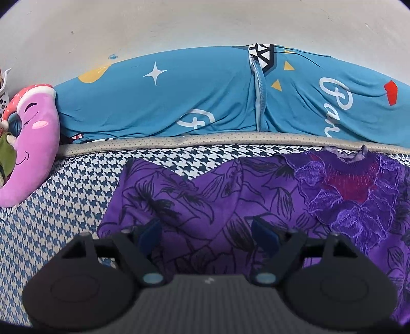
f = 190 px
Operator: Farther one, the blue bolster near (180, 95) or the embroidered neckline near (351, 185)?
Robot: the blue bolster
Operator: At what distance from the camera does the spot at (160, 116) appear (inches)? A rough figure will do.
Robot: 14 in
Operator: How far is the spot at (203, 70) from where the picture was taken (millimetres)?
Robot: 320 mm
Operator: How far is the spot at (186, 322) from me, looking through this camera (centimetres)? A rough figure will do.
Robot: 4 cm
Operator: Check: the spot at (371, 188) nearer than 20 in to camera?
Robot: yes
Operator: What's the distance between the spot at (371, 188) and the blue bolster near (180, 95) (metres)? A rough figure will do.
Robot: 0.38 m
